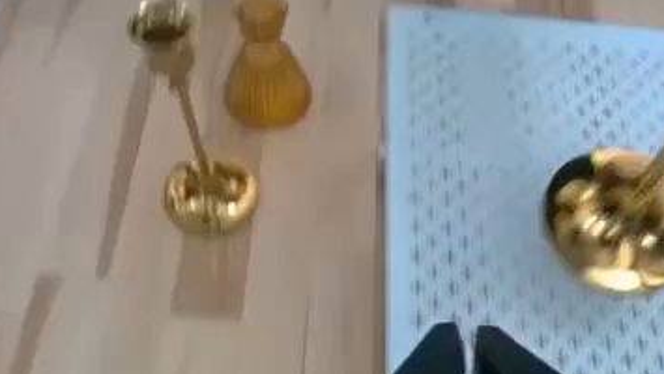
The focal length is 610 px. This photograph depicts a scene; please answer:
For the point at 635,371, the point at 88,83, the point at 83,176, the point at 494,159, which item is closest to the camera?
the point at 635,371

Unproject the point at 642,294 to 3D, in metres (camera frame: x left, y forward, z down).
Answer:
(-0.143, 0.260, 0.049)

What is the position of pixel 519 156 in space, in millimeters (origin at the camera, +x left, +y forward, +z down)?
(-98, 311, -16)

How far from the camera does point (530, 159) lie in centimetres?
30.9

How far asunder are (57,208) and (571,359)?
1.179 feet

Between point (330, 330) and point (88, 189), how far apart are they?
0.660 ft

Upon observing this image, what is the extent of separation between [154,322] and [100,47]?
0.250 m

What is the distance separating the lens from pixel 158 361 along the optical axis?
1.268ft

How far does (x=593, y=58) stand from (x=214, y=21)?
0.332 m

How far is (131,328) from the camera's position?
1.310 feet

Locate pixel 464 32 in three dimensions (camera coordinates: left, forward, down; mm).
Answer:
(-79, 359, -90)

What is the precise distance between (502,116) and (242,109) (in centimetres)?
22.8

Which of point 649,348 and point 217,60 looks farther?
point 217,60

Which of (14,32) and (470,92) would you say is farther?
(14,32)

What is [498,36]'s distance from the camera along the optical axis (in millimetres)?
358

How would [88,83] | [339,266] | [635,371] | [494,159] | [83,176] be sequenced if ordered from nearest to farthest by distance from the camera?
[635,371] < [494,159] < [339,266] < [83,176] < [88,83]

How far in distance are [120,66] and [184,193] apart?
0.142 m

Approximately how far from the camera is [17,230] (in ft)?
1.435

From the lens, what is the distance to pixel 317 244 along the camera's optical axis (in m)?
0.435

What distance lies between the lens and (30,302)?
40.9 centimetres

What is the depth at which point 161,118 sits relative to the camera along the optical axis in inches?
19.44

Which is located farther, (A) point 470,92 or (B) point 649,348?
(A) point 470,92

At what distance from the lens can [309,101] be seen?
0.502 metres
